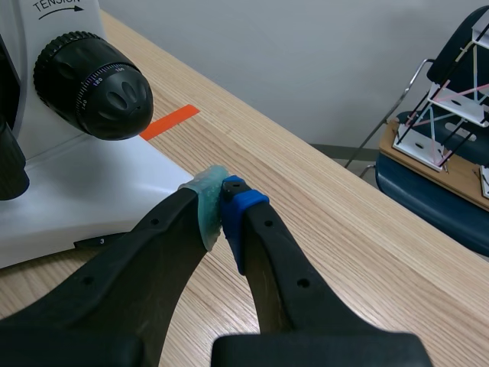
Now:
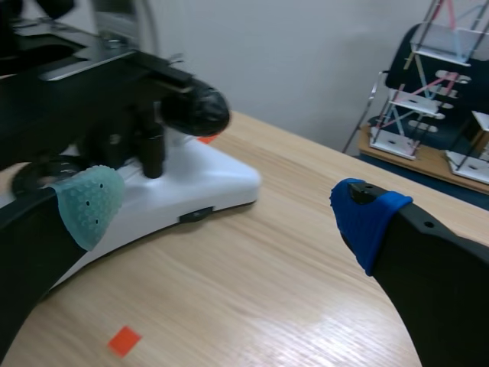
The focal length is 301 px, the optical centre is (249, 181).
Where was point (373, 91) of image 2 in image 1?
[411, 81]
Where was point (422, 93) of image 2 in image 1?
[471, 95]
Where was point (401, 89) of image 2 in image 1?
[445, 86]
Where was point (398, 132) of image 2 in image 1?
[430, 135]
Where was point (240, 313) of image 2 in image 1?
out of view
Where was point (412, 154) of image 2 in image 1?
[440, 164]
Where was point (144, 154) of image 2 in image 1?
out of view
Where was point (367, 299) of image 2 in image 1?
out of view
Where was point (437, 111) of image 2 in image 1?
[483, 119]
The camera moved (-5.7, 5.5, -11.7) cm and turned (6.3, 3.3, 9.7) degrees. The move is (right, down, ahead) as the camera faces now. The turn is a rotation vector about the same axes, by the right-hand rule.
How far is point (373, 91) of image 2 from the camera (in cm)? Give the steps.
In image 1: (411, 81)
Lens distortion: small
With the camera's turn undone = (411, 81) rotated by (-6.3, -3.3, -9.7) degrees = (369, 96)
Parallax in y = 96 - 91 = 5 px, too small to triangulate
Depth by eye ≈ 126.9 cm
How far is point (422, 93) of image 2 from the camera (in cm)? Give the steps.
In image 1: (471, 95)
Lens distortion: small
With the camera's turn undone = (471, 95) rotated by (-6.3, -3.3, -9.7) degrees = (426, 100)
Parallax in y = 100 - 93 = 7 px, too small to triangulate
Depth by eye ≈ 111.5 cm
